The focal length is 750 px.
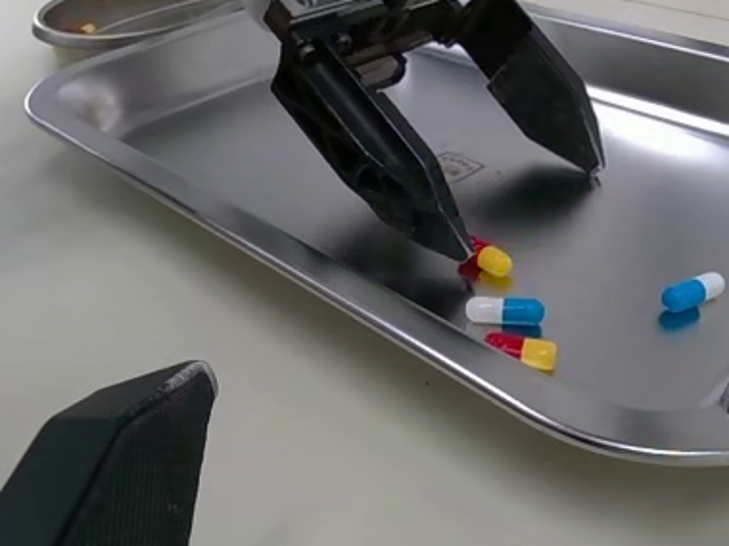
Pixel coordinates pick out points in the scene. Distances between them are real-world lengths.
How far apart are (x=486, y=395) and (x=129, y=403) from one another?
0.087 m

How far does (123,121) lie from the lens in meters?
0.327

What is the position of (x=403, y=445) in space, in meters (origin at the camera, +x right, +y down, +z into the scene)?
(0.009, 0.041, 0.173)

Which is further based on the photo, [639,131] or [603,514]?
[639,131]

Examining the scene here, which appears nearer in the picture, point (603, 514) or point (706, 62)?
point (603, 514)

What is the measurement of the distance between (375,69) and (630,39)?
121mm

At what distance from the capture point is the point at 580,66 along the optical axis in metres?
0.327

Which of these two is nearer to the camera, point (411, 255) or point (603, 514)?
point (603, 514)

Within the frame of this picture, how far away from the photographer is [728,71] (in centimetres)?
28.2

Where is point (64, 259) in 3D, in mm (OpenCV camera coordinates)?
(-99, -4, 256)

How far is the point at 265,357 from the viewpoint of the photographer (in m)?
0.204

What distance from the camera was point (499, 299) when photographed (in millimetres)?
201

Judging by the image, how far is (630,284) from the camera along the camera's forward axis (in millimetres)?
214

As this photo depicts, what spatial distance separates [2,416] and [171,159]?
0.443ft

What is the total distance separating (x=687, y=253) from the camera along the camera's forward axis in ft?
0.733

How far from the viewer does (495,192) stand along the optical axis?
0.263 meters

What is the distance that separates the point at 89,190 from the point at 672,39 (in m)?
0.236

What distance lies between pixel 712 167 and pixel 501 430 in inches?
5.92

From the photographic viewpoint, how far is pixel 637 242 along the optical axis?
0.758ft

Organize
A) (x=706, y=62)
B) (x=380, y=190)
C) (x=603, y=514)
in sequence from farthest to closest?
1. (x=706, y=62)
2. (x=380, y=190)
3. (x=603, y=514)

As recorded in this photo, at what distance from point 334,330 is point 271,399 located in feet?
0.098

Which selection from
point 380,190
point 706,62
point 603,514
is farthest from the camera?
point 706,62

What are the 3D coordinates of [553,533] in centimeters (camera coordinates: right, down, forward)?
(3.9, 5.4, 14.9)
